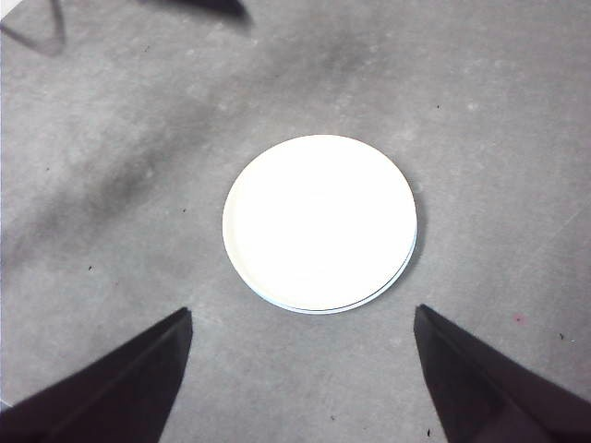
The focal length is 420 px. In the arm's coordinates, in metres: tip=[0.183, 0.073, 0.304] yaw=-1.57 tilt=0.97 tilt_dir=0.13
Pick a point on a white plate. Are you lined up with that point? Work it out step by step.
White plate: at (319, 228)
Spot straight below the gripper: (362, 437)
Gap right in the image ~ -0.032 m
Gap up in the image ~ 0.202 m
Image right, in the arm's axes = (cos(yaw), sin(yaw)) = (cos(-1.57), sin(-1.57)) = (0.001, -1.000)
Image up, in the arm's axes = (-sin(yaw), cos(yaw)) = (1.000, 0.001)
Move = gap right * image right + gap up * image up = -0.032 * (0.001, -1.000) + 0.202 * (1.000, 0.001) = (0.202, 0.032) m
Target = tip + move = (0.183, 0.073) + (0.202, 0.032) = (0.385, 0.105) m
Distance to move = sqrt(0.202**2 + 0.032**2) = 0.205 m
Lined up (within 0.02 m)? 0.205 >= 0.02, so no
